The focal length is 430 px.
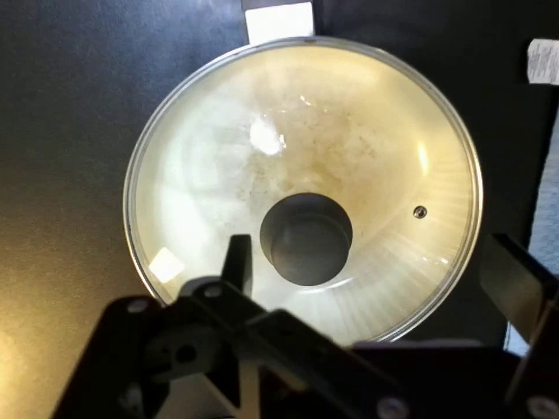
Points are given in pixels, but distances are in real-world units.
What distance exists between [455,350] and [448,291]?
0.249 m

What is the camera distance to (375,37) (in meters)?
0.340

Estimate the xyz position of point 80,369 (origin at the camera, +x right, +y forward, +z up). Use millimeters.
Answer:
(-41, 88, -33)

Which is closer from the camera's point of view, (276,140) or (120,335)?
(120,335)

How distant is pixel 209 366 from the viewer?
0.384 ft

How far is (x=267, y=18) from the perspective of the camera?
1.003 feet

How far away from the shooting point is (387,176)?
14.76 inches

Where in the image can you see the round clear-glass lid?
(303,175)

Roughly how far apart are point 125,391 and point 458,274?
0.961 feet

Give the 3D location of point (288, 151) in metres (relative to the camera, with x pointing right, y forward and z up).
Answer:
(0.008, 0.369, 0.050)

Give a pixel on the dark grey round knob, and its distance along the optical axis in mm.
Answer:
[309,248], 271 mm

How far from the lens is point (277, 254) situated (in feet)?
0.902

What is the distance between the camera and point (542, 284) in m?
0.124

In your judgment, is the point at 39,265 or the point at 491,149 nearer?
the point at 491,149

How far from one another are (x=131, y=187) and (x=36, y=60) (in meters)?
0.138

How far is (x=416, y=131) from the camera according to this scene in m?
0.352

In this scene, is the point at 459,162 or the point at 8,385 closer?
the point at 459,162

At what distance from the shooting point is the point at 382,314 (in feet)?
1.193

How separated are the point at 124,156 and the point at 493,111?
0.319 meters
